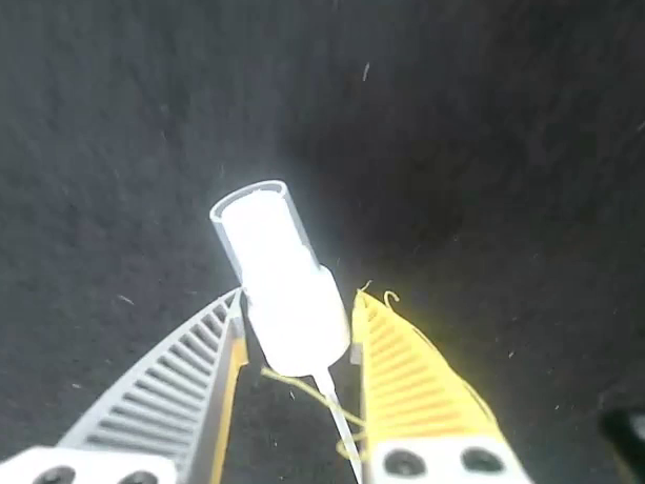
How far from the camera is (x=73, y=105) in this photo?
11.9cm

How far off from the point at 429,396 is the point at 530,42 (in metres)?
0.085

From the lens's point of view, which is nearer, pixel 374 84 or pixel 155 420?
pixel 155 420

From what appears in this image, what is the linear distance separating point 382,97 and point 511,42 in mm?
32

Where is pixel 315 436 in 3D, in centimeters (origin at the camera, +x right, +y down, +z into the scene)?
(-0.3, 7.2, 17.9)

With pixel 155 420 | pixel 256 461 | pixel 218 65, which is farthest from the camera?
pixel 256 461

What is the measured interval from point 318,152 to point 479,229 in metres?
0.052

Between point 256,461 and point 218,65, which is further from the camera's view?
point 256,461

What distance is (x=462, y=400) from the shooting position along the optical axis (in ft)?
0.301

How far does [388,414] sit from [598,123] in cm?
9.1

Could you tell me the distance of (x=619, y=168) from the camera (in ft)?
0.425

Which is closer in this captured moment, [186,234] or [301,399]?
[186,234]

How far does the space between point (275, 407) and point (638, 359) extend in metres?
0.126

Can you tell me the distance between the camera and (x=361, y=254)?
142 millimetres

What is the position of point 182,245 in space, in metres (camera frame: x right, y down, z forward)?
(-0.041, 0.001, 0.140)

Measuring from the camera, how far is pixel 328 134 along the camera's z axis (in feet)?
0.403

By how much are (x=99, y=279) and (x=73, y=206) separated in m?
0.024

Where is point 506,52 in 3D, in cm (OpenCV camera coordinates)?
(4.4, -4.5, 11.4)

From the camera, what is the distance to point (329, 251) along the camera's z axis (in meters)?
0.142

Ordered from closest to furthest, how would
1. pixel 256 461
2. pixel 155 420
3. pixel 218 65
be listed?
pixel 155 420
pixel 218 65
pixel 256 461

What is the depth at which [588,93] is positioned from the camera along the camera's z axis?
11.9cm

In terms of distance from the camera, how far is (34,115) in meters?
0.120

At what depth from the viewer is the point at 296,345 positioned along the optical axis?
122 millimetres
